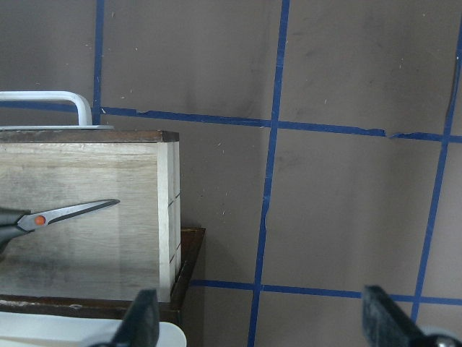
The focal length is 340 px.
Measured sideways from the fingers, the position of the scissors is 231 mm to the left.
To point right at the white bar handle, I need to shift 218 mm to the left and 121 mm up.
The z-distance from the camera to the white bar handle is 450 mm.
